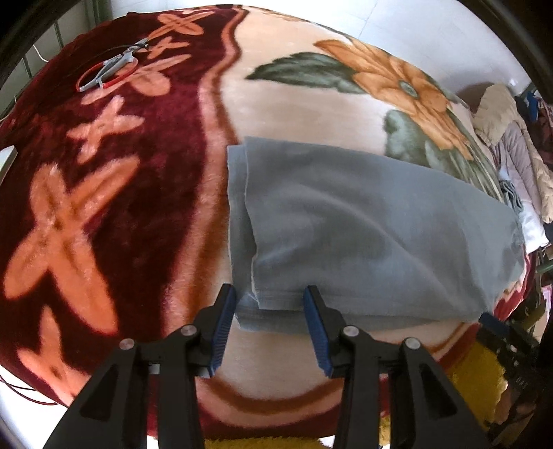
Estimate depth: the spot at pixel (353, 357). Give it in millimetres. Its depth is about 63 millimetres.
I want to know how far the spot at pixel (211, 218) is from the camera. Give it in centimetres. I'd estimate 14.1 centimetres.
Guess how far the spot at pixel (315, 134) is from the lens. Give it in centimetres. 19.0 centimetres, roughly.
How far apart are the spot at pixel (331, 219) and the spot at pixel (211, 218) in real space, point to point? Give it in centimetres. My estimate is 8.3 centimetres.
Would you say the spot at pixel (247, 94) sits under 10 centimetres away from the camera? Nope.
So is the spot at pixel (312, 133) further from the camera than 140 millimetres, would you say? Yep.
